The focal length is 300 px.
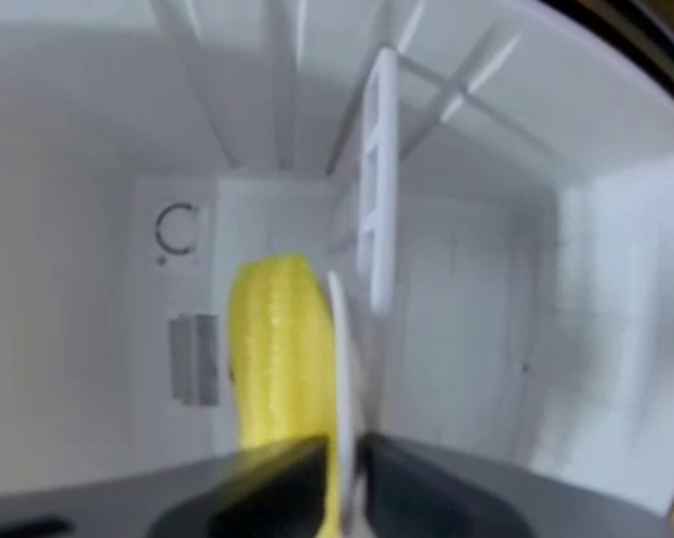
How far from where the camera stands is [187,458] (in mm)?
234

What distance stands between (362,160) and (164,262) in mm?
193

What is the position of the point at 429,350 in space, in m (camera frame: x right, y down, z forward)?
(0.089, 0.077, 0.269)

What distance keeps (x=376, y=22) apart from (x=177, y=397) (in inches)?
11.74

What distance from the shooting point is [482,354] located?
276 millimetres

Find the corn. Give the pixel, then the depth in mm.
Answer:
[278, 372], 113 mm

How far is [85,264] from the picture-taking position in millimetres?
172

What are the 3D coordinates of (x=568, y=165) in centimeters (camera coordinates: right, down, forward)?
(17.0, -7.9, 18.3)

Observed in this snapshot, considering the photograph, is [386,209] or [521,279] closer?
[386,209]

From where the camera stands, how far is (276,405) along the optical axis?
0.109 meters

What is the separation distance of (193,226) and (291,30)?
18.9 cm

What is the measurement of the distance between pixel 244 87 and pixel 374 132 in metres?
0.067

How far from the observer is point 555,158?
17.6 cm

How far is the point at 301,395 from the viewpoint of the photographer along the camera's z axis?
11.0 cm

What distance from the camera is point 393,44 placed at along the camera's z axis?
0.336 feet

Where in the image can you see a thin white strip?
(342, 374)

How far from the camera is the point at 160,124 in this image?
0.512 ft

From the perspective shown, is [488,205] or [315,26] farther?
[488,205]
